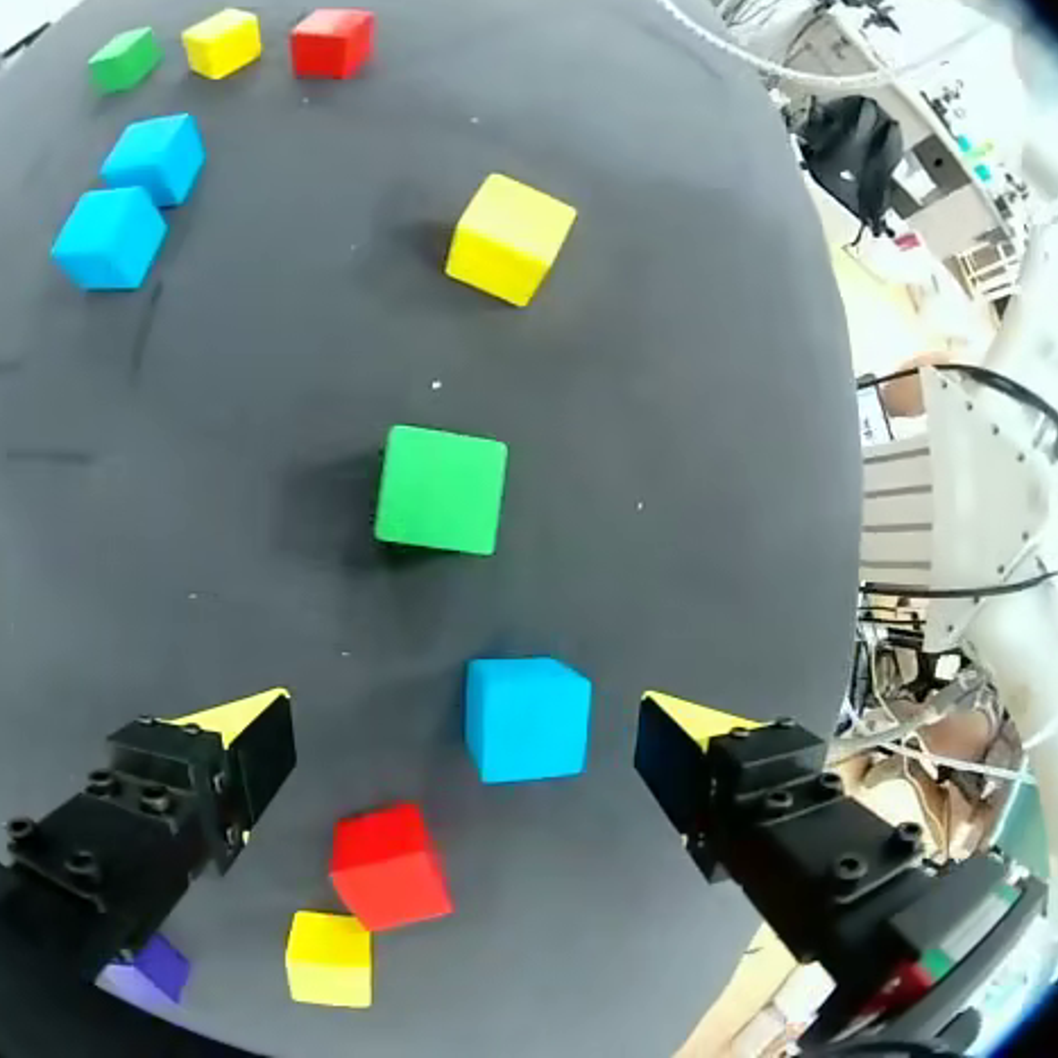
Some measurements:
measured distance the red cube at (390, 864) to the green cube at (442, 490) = 11 centimetres
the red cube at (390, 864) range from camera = 11 centimetres
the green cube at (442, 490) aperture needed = 3 centimetres
